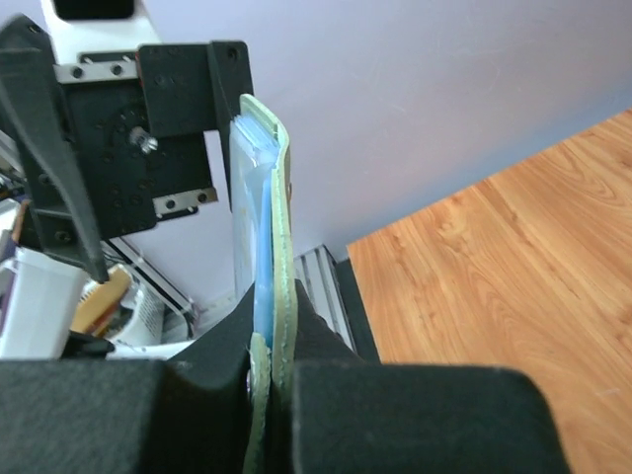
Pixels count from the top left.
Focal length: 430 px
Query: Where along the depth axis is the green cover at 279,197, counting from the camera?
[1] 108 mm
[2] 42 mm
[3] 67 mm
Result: 1
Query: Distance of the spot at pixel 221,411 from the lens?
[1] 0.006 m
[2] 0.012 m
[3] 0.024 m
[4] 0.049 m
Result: 4
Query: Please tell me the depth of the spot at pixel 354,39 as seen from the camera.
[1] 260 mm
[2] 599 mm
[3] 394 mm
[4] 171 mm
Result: 2
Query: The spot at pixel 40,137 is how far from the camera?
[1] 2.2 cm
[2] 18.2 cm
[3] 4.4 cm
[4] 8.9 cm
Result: 2
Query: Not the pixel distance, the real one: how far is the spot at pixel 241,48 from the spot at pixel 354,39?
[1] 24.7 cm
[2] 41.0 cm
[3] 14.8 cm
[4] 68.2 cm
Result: 2
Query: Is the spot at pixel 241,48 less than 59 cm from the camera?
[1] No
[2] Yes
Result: 2
